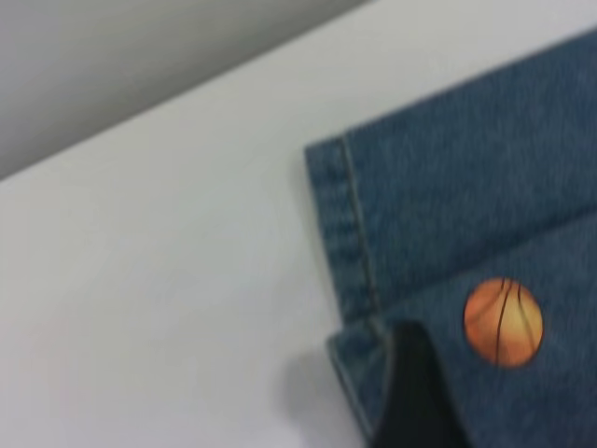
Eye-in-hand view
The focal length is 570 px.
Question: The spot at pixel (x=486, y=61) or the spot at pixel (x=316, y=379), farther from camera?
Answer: The spot at pixel (x=486, y=61).

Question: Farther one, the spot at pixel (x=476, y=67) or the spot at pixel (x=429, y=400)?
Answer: The spot at pixel (x=476, y=67).

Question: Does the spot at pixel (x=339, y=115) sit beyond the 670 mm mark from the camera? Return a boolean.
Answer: False

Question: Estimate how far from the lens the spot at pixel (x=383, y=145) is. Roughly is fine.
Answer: 356 mm.

